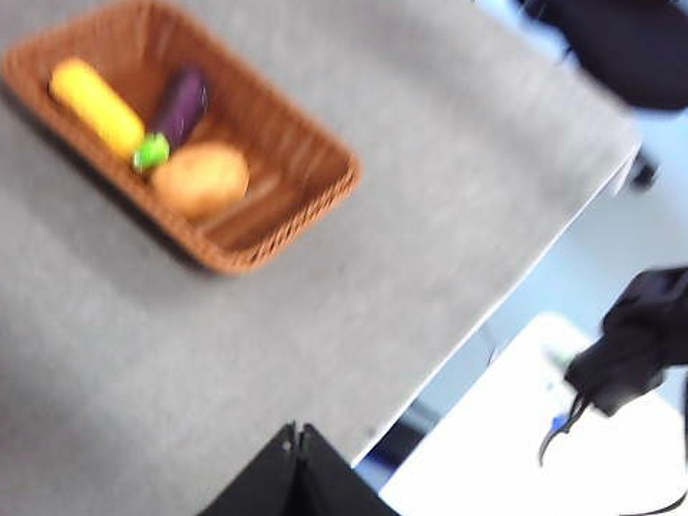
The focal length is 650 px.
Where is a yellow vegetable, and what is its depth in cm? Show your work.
Location: (75, 85)
Edges: (56, 66), (139, 143)
Apparent span = sqrt((139 - 56)^2 + (143 - 66)^2) = 113 px
True span ≈ 10.3 cm
Distance = focal length * true span / apparent span = 650 * 10.3 / 113 = 59.2 cm
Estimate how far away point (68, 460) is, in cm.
46.6
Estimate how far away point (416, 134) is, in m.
0.726
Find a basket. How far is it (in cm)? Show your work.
Location: (141, 37)
Edges: (68, 23), (302, 230)
Apparent span = sqrt((302 - 68)^2 + (230 - 23)^2) = 312 px
True span ≈ 28.0 cm
Distance = focal length * true span / apparent span = 650 * 28.0 / 312 = 58.3 cm
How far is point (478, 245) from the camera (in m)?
0.670
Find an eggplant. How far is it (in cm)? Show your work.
Location: (187, 99)
Edges: (157, 113), (192, 130)
Apparent span = sqrt((192 - 157)^2 + (130 - 113)^2) = 39 px
True span ≈ 3.4 cm
Distance = focal length * true span / apparent span = 650 * 3.4 / 39 = 56.7 cm
